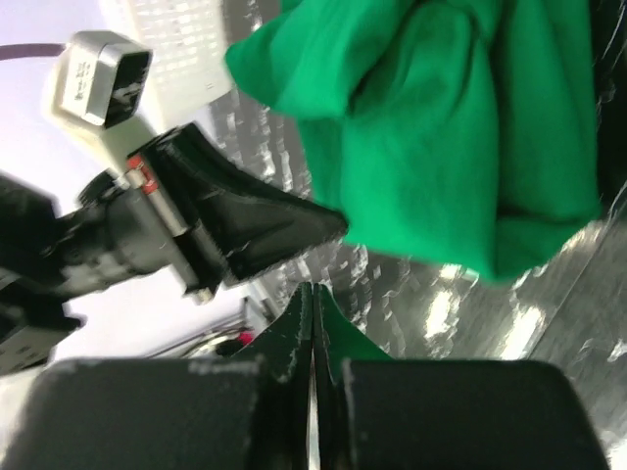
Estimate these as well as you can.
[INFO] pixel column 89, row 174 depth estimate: 673 millimeters
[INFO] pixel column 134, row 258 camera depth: 238 millimeters
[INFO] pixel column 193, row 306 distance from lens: 980 millimeters
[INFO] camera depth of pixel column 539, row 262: 148 millimeters
